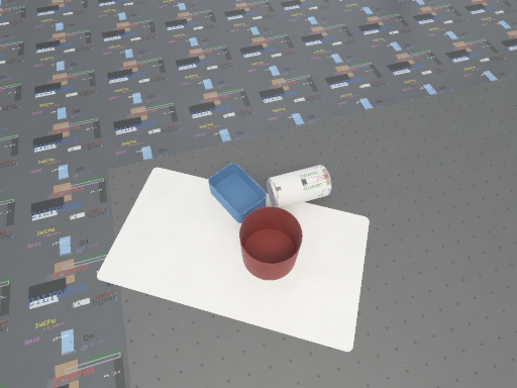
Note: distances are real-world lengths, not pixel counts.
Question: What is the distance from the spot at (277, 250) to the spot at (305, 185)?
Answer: 139 millimeters.

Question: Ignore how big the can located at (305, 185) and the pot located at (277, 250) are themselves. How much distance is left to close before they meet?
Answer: 35 millimeters.

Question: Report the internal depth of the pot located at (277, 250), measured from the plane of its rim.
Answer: 84 millimeters.

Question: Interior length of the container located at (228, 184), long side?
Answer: 109 millimeters.

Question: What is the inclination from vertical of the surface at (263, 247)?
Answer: 90°.

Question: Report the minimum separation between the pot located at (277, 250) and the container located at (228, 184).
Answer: 31 millimeters.

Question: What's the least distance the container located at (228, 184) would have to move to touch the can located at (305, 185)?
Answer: 10 millimeters.

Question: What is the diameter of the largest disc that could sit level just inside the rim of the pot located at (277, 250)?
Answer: 108 millimeters.

